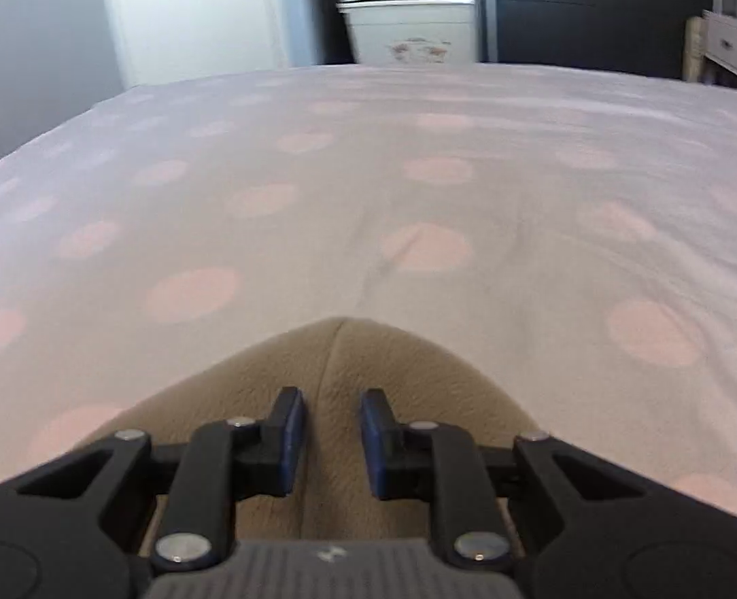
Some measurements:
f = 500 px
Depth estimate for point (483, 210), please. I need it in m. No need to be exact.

0.41

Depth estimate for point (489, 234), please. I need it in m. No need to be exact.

0.38

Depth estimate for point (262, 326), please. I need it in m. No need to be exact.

0.31

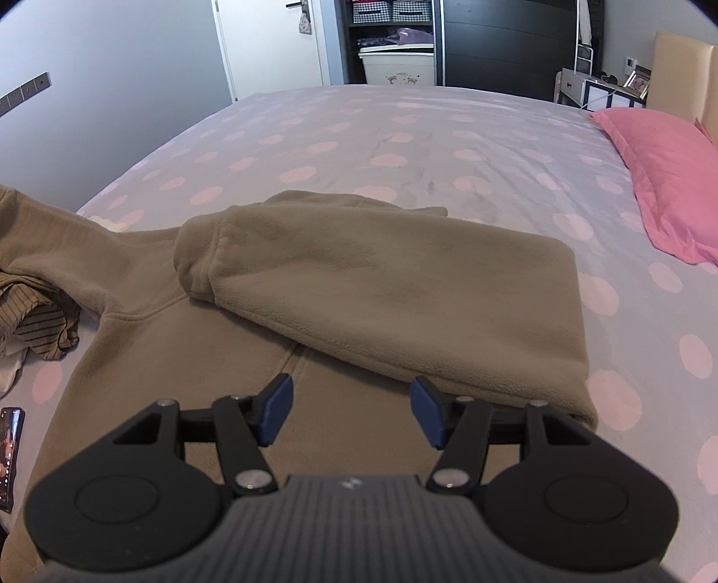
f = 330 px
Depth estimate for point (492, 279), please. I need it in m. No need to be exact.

0.31

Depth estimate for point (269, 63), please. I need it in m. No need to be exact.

2.04

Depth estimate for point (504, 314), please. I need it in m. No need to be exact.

0.29

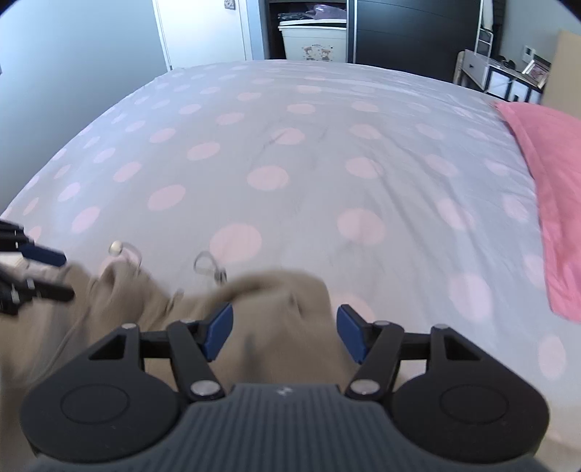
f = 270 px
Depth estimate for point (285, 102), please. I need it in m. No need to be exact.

0.67

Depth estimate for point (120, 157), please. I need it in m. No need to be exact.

0.57

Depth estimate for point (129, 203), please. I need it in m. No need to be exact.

0.45

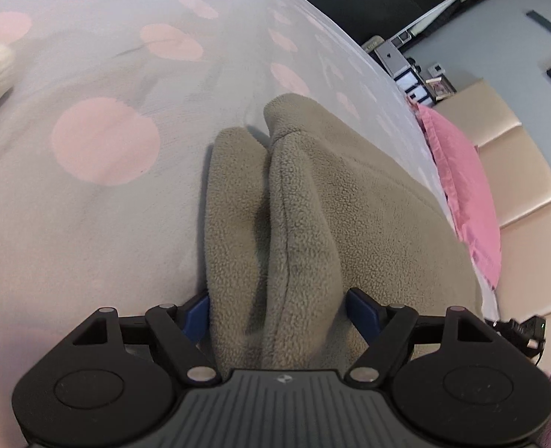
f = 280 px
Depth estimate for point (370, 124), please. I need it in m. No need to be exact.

0.52

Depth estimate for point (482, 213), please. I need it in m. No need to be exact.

0.80

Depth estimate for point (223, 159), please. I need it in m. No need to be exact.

0.17

